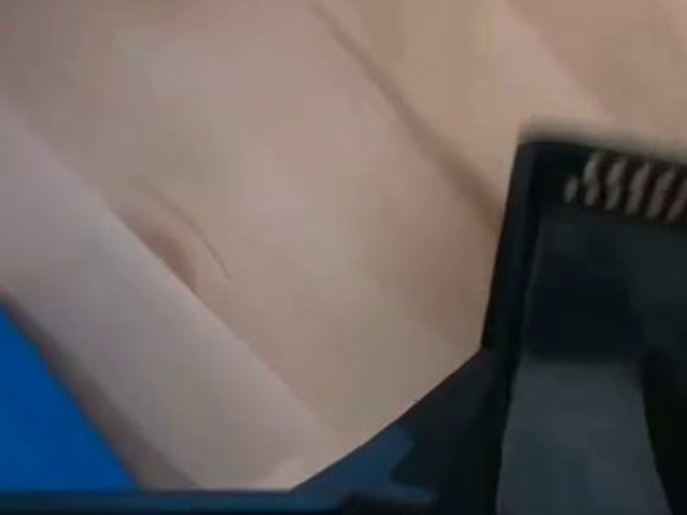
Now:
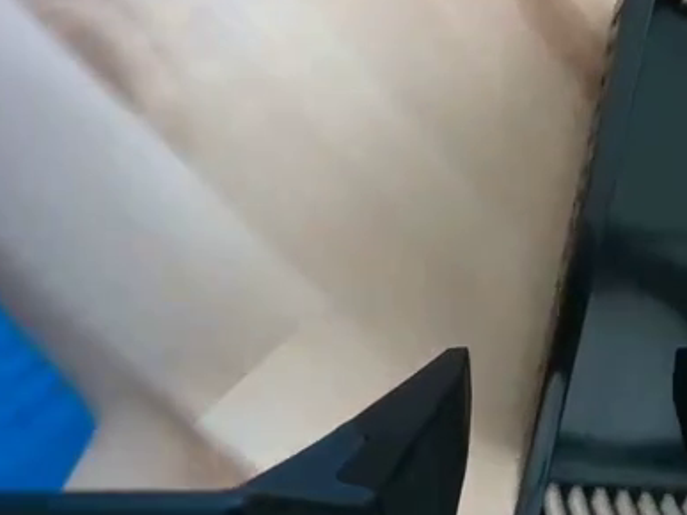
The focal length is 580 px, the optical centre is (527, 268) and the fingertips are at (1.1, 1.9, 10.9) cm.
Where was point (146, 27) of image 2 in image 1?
[202, 233]
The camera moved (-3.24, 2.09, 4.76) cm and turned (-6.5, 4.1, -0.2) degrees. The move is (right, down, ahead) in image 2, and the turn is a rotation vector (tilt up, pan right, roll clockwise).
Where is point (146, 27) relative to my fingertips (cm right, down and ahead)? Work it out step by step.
In image 1: (202, 233)
Lens distortion: small
Corrected for the turn = (202, 233) rotated by (6.5, -4.1, 0.2) degrees = (140, 162)
Parallax in y = 162 - 27 = 135 px
Pixels from centre = 162 - 268 = -106 px
Depth = (focal length × move down - pixels from centre × move ahead) / parallax = (580 × 2.09 - (-106) × 4.76) / 135 = (1212.2 - (-504.56)) / 135 = 1716.76 / 135 = 12.7 cm
Right of the camera = (x - centre x) × depth / focal length = (146 - 527) × 12.7 / 580 = -8.3 cm
Down from the camera = (y - centre y) × depth / focal length = (27 - 268) × 12.7 / 580 = -5.3 cm
From the fingertips = (right, down, depth) - fingertips = (-8.3, -5.3, 12.7) - (1.1, 1.9, 10.9) = (-9.4, -7.2, 1.8) cm
Between the fingers? no
